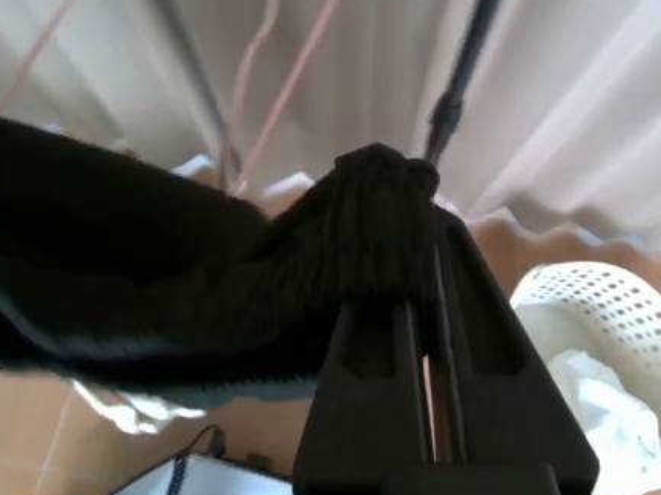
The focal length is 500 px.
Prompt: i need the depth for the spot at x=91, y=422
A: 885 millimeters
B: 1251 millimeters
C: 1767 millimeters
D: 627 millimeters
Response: B

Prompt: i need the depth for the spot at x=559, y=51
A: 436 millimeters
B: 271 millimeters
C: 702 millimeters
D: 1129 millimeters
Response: C

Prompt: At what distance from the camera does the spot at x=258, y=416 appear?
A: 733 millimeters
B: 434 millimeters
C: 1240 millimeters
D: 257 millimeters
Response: C

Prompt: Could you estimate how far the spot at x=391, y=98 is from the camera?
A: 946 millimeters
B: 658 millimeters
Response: A

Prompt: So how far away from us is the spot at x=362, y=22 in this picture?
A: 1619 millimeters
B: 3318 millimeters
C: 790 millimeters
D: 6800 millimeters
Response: C

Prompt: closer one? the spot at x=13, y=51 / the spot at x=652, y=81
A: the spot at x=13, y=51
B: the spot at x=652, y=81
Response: B

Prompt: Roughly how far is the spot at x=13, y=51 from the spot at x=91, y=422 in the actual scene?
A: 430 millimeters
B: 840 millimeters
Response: B

